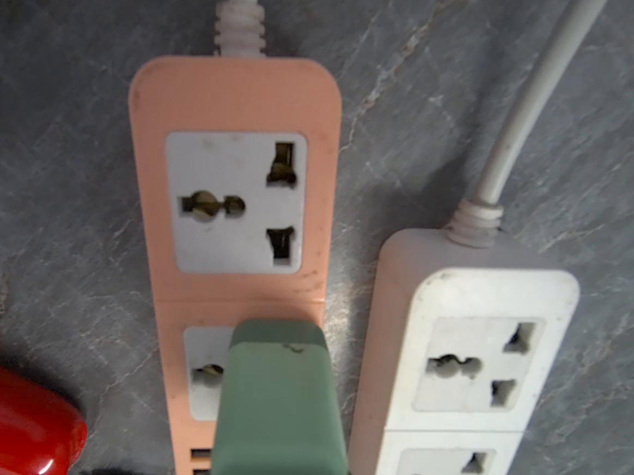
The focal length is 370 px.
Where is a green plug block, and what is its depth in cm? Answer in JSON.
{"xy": [278, 458], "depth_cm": 6.6}
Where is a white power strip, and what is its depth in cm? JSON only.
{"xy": [470, 311], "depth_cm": 10.4}
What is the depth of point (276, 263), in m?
0.098
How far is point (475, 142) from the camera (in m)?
0.115
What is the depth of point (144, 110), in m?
0.083
